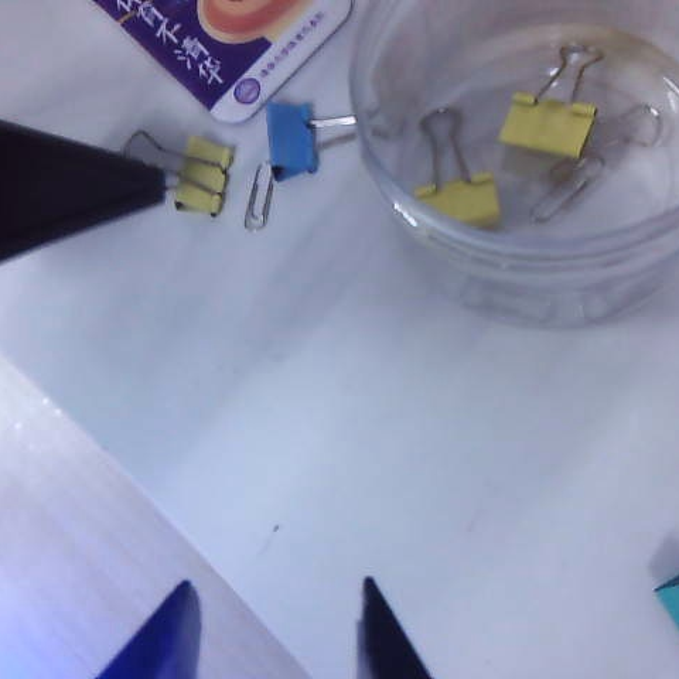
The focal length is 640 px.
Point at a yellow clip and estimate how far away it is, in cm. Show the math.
Pixel: (548, 126)
Endpoints: (508, 118), (591, 132)
Span in pixels = √((591 - 508)² + (132 - 118)²) = 84 px
Physical span ≈ 2.5 cm
Distance = focal length × physical span / span in pixels = 640 × 2.5 / 84 = 19.0 cm
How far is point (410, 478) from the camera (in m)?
0.199
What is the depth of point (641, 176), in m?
0.201
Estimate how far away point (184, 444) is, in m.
0.222
